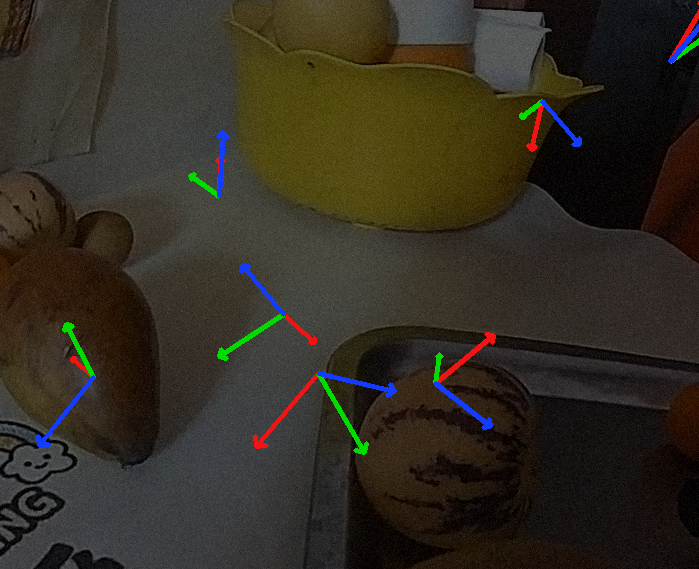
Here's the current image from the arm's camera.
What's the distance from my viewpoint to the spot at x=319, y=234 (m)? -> Maybe 0.420 m.
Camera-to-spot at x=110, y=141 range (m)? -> I'd estimate 0.430 m.
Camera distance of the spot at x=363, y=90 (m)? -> 0.367 m, roughly.
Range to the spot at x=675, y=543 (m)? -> Estimated at 0.230 m.
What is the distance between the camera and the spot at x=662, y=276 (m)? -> 0.459 m.
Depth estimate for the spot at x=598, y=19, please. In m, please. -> Maybe 0.695 m.
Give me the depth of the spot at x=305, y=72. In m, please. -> Maybe 0.374 m.
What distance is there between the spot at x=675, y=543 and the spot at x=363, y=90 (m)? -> Approximately 0.241 m.
